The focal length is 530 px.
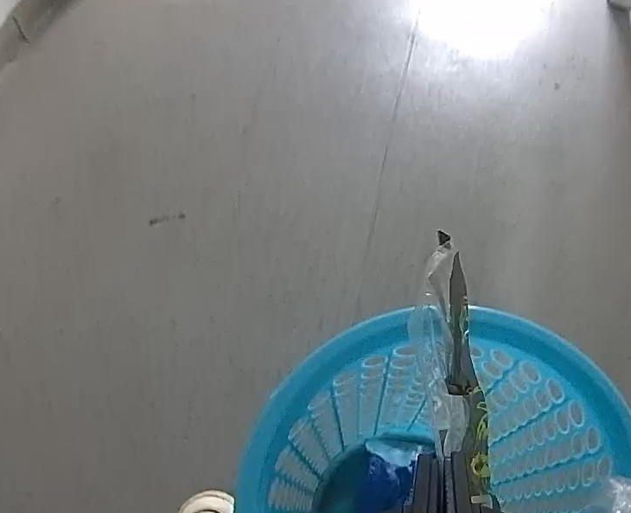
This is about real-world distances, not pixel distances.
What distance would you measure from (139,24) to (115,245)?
17.57 inches

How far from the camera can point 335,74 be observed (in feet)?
2.53

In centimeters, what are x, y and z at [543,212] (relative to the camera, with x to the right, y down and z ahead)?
(29.8, -6.5, 66.0)

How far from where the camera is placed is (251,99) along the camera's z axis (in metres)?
0.75

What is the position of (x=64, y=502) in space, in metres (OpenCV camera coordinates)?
(-0.290, 0.246, 0.493)

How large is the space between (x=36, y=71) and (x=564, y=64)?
907 millimetres

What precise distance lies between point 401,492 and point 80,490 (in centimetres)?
34.8

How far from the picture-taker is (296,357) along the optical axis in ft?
1.86

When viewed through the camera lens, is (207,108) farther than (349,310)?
Yes

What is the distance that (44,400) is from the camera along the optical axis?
54.6 centimetres

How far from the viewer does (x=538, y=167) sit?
2.285 feet

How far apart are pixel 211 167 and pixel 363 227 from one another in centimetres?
21.8

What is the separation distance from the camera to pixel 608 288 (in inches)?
23.90

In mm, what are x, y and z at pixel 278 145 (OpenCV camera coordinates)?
(-53, -148, 705)

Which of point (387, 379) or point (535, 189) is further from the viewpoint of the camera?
point (535, 189)

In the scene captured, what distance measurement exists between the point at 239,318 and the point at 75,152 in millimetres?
369

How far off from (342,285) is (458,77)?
40.1 centimetres

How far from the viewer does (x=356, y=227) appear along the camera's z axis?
64.4 cm

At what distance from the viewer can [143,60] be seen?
0.80 meters

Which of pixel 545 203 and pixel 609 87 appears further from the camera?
pixel 609 87

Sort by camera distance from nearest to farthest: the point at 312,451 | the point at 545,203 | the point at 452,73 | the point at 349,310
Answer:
the point at 312,451
the point at 349,310
the point at 545,203
the point at 452,73

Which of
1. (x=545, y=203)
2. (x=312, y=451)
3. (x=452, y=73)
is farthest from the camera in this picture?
(x=452, y=73)

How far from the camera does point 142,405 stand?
0.54 m
